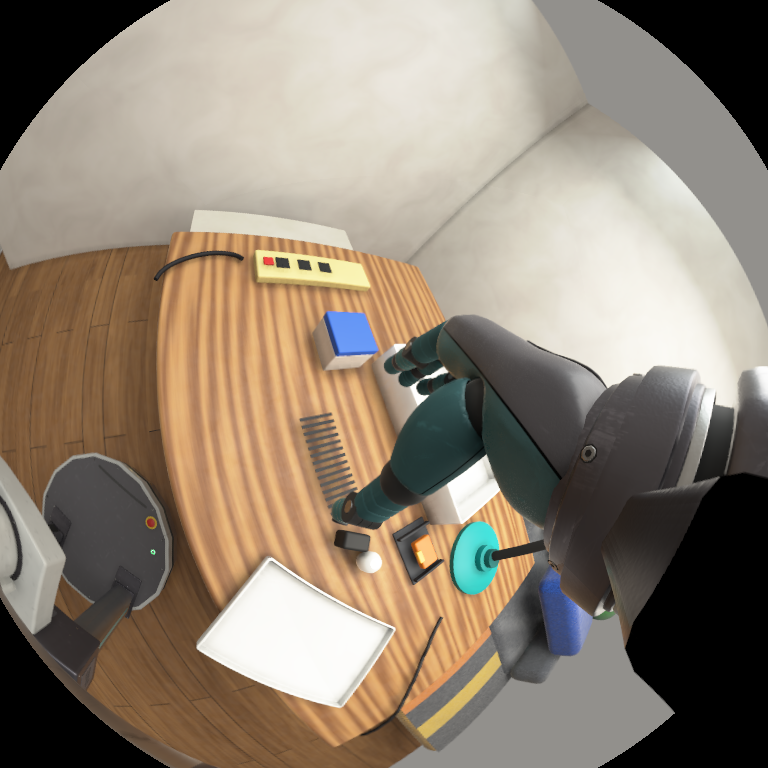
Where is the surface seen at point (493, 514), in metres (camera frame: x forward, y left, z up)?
(0.913, -0.439, -0.524)

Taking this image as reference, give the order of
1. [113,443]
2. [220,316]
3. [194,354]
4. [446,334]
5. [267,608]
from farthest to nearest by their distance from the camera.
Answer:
[113,443] > [220,316] > [194,354] > [267,608] > [446,334]

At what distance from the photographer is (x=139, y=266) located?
3.438ft

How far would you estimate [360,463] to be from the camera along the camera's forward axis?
0.690m

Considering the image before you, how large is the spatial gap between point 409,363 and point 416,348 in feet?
0.061

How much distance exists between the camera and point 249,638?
1.069 feet

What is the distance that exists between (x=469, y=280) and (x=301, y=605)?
2.285 metres

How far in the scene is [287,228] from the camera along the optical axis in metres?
1.283

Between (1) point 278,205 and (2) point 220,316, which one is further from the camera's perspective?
(1) point 278,205

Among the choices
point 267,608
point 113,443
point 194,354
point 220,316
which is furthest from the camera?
point 113,443

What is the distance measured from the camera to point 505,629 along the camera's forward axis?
91.3 centimetres

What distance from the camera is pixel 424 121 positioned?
106.0 cm

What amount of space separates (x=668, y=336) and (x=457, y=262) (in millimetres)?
1772

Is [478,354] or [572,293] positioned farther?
[572,293]

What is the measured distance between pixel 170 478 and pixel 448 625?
90.4 cm

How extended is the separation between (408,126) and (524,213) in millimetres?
1066

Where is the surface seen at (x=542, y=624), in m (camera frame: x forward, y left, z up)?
(1.039, -1.088, -1.651)

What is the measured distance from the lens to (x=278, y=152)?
1.025 meters

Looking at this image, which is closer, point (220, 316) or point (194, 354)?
point (194, 354)

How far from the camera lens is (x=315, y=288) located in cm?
85.1

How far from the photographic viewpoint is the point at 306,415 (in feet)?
2.157

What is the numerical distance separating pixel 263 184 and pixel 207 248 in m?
0.982

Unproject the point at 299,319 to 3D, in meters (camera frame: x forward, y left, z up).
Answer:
(0.763, 0.257, 0.196)
